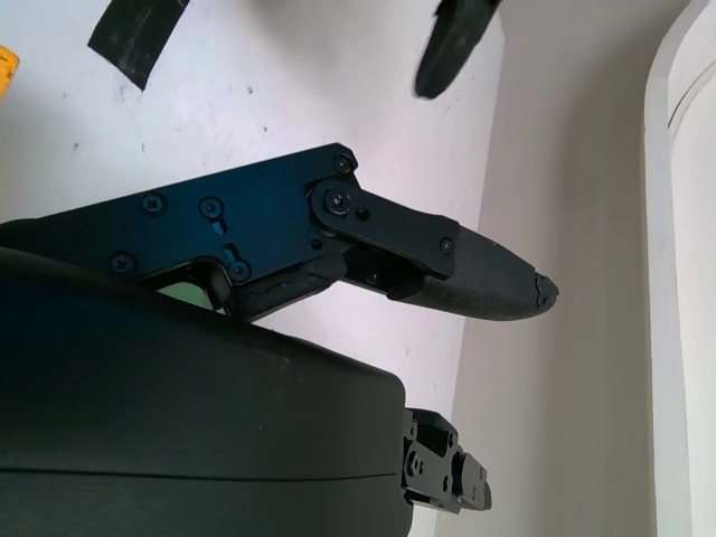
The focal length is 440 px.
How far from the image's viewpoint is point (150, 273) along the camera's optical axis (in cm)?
7.4

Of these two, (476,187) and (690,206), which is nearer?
(476,187)

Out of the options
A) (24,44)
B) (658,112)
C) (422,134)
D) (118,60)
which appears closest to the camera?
(24,44)

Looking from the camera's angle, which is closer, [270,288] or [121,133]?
[270,288]

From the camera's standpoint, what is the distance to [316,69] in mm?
346

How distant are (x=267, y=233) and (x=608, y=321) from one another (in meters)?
0.926

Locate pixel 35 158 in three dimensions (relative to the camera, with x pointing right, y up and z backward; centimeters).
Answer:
(-13.6, 4.5, -17.8)

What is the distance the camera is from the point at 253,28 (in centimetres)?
28.5

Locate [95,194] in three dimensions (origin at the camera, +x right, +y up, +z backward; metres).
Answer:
(-0.124, 0.034, -0.198)

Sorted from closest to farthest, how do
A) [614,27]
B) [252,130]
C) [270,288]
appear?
[270,288]
[252,130]
[614,27]

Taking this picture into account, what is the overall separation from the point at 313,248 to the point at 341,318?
0.299 meters

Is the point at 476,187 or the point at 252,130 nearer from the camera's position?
the point at 252,130

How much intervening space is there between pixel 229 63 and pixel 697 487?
0.859 m

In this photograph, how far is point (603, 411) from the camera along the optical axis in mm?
791

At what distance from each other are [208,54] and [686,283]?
916 millimetres

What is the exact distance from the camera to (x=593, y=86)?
1052 millimetres

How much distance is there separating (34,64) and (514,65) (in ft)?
3.407

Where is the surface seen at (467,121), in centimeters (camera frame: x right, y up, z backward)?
(16.1, 24.0, -71.0)

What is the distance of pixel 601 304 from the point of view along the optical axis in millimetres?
884

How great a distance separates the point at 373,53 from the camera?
0.430m

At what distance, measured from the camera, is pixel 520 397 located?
0.829 meters

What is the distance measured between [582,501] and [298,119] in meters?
0.764

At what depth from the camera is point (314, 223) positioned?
89 mm
